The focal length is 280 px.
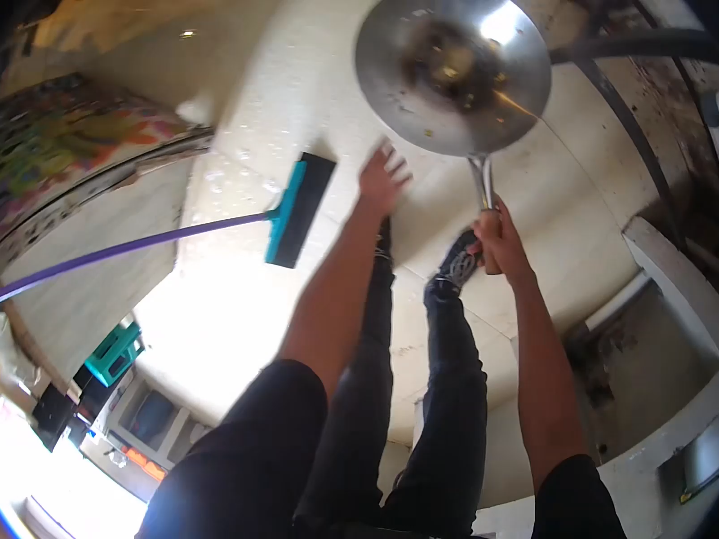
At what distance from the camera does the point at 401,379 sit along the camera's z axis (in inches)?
43.30

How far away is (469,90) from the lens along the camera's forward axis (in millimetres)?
444

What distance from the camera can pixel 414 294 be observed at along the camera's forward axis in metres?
0.88

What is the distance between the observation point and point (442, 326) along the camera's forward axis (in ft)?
1.96

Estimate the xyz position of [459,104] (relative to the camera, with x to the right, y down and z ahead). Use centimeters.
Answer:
(20.2, -33.4, 46.1)

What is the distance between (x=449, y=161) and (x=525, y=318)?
1.500ft

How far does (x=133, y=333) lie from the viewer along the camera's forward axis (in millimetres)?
1426

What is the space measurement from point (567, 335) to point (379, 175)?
37.77 inches

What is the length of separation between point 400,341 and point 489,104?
2.788 ft

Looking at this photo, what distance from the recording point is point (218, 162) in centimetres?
73.9

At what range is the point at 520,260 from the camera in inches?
15.59

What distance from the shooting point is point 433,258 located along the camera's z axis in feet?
2.63

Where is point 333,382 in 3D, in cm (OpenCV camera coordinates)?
(-2.6, 11.4, 26.2)

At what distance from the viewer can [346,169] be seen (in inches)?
27.58

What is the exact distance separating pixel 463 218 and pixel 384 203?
1.244 ft

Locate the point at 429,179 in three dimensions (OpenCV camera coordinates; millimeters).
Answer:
(184, -237, 687)
